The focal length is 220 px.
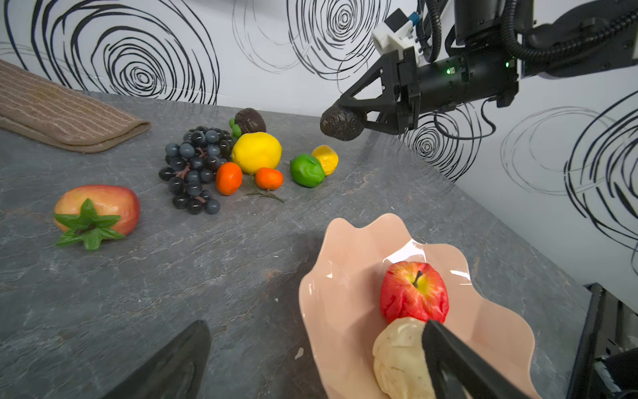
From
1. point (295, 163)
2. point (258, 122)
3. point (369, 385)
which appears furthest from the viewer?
point (258, 122)

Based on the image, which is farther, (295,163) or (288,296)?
(295,163)

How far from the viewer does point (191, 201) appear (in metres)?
0.280

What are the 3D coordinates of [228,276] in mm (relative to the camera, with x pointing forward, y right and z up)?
(245, -97, -75)

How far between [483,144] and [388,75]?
0.550 metres

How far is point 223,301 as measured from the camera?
0.226 meters

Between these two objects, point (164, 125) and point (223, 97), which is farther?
point (223, 97)

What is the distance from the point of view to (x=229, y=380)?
18.3 cm

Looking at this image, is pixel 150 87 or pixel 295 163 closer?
pixel 295 163

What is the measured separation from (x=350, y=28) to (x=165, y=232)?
2.205 feet

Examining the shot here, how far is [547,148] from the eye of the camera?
0.551 m

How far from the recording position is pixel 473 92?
27.5 cm

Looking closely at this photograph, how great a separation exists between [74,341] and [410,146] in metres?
0.913

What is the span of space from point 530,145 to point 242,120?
711 millimetres

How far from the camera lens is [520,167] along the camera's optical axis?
59.3 centimetres

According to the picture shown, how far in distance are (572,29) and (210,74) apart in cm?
60.2

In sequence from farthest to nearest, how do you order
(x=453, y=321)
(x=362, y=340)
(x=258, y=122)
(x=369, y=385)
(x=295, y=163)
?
1. (x=258, y=122)
2. (x=295, y=163)
3. (x=453, y=321)
4. (x=362, y=340)
5. (x=369, y=385)

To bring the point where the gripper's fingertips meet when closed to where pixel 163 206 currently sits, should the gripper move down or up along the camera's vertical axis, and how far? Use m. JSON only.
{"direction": "up", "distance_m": 0.046}

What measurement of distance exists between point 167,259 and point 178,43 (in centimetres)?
45.5

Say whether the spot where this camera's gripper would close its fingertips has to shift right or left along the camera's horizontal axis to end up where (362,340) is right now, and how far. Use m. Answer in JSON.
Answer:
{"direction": "right", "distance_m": 0.048}

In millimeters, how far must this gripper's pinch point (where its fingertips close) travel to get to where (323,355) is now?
103

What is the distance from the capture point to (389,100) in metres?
0.275

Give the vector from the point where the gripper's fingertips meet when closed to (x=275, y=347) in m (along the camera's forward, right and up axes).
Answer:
(0.117, -0.038, -0.078)

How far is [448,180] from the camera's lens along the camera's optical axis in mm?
668

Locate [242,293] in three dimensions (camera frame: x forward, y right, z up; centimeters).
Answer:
(23.8, -8.0, -9.0)

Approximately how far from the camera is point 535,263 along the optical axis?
487 mm

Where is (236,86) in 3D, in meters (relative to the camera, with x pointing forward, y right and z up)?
(0.570, -0.207, 0.278)
